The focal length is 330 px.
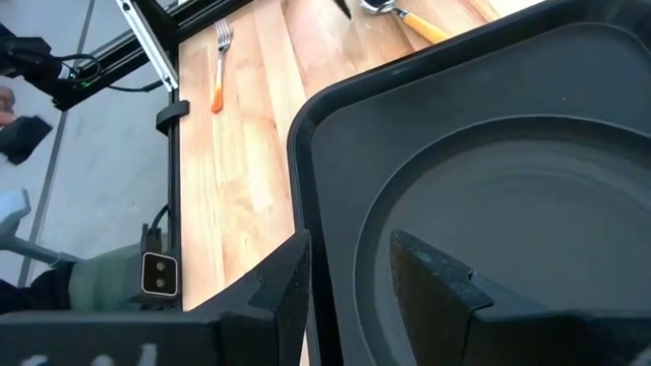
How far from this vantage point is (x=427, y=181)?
0.957ft

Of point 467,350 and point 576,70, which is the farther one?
point 576,70

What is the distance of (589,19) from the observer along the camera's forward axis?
308 mm

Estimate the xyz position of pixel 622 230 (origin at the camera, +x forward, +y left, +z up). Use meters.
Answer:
(0.230, -0.209, -0.032)

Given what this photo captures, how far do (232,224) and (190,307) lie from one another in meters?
0.098

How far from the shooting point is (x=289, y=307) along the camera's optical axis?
67mm

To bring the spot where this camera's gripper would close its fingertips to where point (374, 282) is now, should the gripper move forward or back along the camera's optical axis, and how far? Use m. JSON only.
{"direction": "forward", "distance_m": 0.173}

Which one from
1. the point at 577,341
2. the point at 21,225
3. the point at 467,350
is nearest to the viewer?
the point at 577,341

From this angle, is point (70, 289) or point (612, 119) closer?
point (612, 119)

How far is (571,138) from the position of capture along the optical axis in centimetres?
25.9

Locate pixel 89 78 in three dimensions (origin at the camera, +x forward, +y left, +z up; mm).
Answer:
(624, 448, 203)

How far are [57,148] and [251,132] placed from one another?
2.567 metres

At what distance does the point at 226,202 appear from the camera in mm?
393

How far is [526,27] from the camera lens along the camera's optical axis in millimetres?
317

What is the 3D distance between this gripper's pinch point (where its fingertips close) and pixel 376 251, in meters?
0.185

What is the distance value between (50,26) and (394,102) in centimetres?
429.3

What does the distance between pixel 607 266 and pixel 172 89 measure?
1.892 ft

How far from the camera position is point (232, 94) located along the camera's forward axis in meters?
0.470

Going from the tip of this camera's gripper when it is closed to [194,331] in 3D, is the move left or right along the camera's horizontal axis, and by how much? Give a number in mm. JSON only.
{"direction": "left", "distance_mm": 24}

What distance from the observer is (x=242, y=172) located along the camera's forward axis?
15.85 inches

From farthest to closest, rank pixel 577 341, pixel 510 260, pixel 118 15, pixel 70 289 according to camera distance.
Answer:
pixel 118 15
pixel 70 289
pixel 510 260
pixel 577 341

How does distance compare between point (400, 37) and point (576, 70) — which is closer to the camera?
point (576, 70)

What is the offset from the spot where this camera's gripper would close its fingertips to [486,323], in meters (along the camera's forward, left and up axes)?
(-0.054, -0.017, -0.005)

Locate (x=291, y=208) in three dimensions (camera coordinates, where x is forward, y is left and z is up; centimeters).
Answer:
(35.4, 3.4, -2.5)

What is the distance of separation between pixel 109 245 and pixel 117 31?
1.968m

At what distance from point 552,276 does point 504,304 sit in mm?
227

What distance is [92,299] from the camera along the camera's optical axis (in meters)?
0.686
